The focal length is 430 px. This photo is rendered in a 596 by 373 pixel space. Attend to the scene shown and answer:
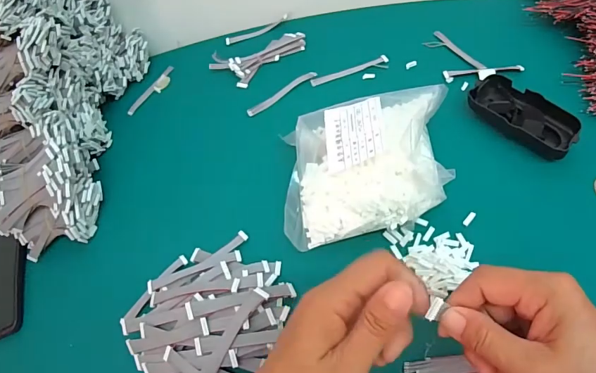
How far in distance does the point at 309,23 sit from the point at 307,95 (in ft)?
0.446

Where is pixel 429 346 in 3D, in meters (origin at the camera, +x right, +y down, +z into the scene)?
(0.093, 0.116, 0.288)

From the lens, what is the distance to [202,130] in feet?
1.552

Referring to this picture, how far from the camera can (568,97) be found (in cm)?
37.7

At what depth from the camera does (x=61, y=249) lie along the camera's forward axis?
1.439 ft

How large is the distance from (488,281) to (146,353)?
27.3cm

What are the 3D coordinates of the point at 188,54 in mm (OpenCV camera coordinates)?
(-159, -182, 572)

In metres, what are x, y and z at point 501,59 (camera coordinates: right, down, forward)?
(0.218, -0.148, 0.429)

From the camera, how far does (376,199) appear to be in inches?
12.74

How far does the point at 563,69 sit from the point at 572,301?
0.333 m

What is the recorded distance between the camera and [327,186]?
0.346m

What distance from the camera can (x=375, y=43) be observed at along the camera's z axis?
487mm

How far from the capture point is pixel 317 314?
22.0cm

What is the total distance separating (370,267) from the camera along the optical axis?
230 mm

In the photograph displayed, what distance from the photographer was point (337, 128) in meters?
0.355
